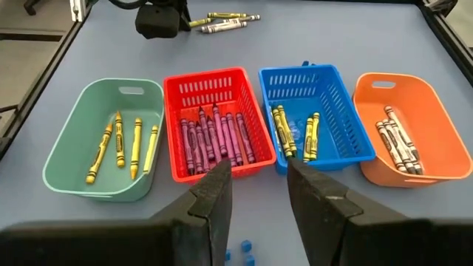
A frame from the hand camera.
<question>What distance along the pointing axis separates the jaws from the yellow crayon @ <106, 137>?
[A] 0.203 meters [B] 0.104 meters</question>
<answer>[A] 0.203 meters</answer>
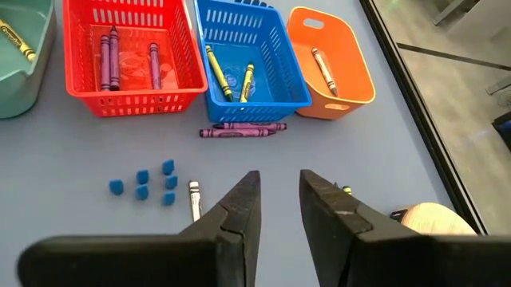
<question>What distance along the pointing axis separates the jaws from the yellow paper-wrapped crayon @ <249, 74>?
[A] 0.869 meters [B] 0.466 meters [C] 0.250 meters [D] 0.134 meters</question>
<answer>[C] 0.250 meters</answer>
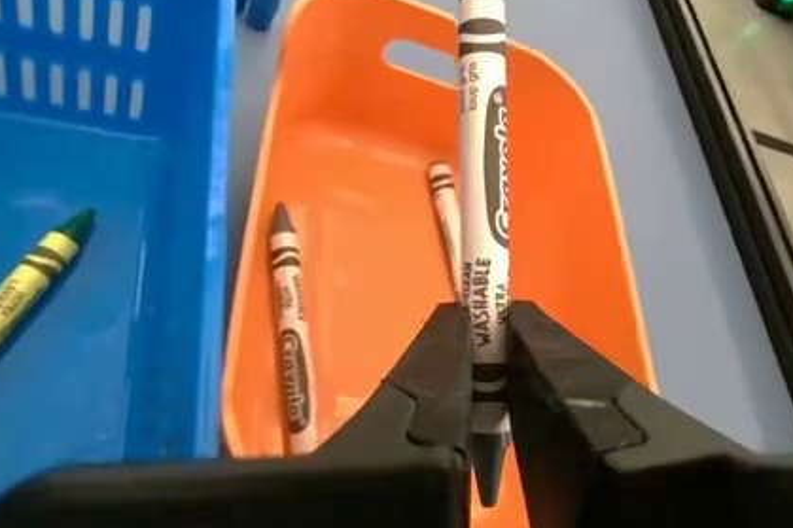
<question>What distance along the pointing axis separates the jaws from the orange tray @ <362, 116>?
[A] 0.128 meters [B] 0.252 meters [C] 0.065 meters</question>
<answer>[A] 0.128 meters</answer>
